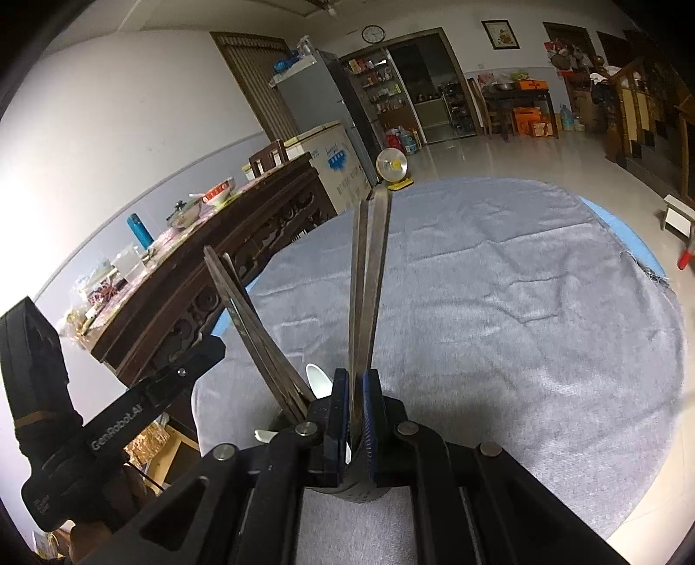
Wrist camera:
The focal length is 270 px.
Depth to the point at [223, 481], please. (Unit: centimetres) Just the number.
5

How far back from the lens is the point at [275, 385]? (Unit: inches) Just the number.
8

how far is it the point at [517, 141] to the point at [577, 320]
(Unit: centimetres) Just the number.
398

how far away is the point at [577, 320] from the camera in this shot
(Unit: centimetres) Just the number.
23

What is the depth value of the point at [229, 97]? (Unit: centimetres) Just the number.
167

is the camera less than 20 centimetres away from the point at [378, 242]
Yes

